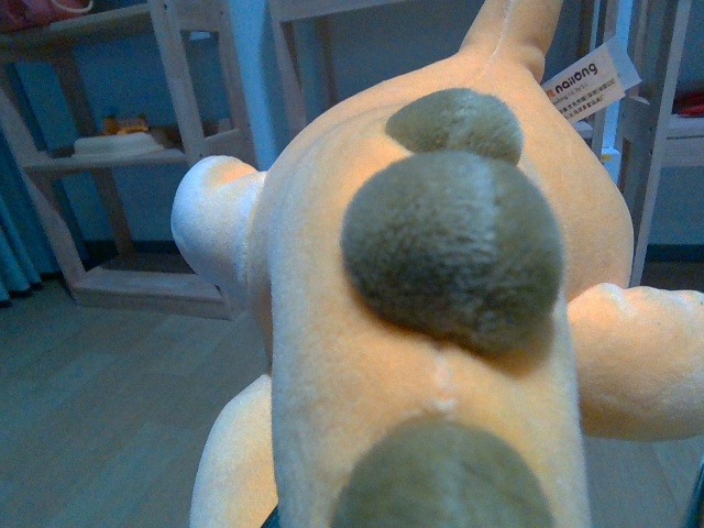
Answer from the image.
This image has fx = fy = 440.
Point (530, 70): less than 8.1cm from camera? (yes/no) no
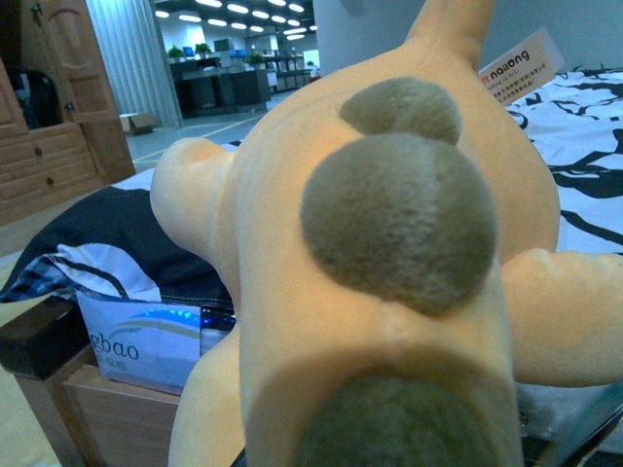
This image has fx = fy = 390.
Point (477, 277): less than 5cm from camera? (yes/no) no
